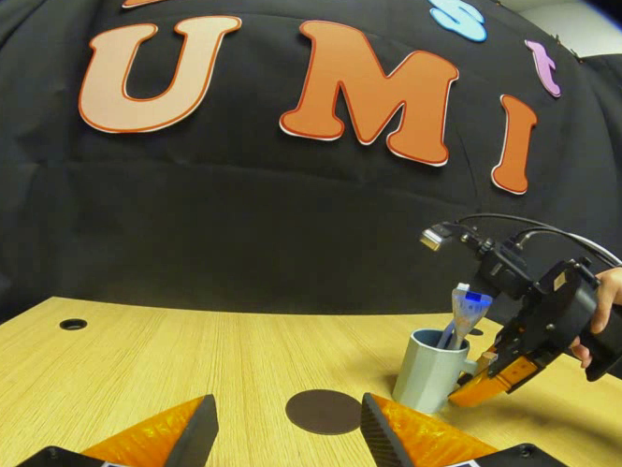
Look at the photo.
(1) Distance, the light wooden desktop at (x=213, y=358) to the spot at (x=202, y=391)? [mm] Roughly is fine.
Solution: 90 mm.
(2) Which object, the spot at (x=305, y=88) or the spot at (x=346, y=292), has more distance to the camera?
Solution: The spot at (x=346, y=292).
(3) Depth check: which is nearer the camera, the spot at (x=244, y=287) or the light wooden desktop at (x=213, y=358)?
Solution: The light wooden desktop at (x=213, y=358).
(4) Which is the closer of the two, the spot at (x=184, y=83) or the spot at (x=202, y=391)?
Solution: The spot at (x=202, y=391).
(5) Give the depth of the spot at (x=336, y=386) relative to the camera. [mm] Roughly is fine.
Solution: 358 mm.
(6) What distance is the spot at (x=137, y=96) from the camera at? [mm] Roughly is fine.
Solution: 411 mm.
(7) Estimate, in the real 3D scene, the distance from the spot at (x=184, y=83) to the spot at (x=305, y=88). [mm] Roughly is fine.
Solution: 212 mm.
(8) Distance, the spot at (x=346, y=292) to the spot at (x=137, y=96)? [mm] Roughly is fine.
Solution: 604 mm.
